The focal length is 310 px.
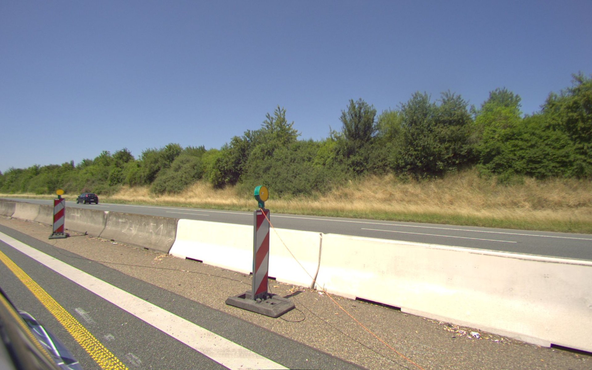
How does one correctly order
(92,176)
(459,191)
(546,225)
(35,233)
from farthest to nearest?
(92,176)
(459,191)
(546,225)
(35,233)

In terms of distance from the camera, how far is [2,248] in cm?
787

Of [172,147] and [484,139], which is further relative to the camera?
[172,147]

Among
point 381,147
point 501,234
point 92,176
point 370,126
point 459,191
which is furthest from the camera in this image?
point 92,176

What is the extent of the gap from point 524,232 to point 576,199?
7.77m

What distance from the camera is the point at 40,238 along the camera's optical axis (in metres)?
9.46

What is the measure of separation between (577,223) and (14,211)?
97.0 ft

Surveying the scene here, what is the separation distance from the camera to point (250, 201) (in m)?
29.9

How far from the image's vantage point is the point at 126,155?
6860 centimetres

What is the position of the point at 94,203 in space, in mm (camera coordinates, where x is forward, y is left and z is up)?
(39462, 25247, -2435)

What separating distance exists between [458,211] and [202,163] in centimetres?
3802

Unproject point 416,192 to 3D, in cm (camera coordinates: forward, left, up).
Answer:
(2511, -1019, -66)

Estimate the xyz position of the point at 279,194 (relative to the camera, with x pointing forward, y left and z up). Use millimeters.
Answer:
(32478, 1270, -1051)

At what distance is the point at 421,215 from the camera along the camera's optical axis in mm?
20149

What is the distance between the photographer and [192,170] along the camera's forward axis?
4961 cm

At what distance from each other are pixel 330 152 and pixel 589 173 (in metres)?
20.5

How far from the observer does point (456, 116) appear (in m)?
26.1

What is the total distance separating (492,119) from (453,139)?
3.11 metres

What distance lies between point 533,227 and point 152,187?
49135mm

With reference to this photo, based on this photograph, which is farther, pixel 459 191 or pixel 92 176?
pixel 92 176

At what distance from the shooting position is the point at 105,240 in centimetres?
900

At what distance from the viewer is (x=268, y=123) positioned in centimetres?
4213

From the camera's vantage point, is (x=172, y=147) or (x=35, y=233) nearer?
(x=35, y=233)
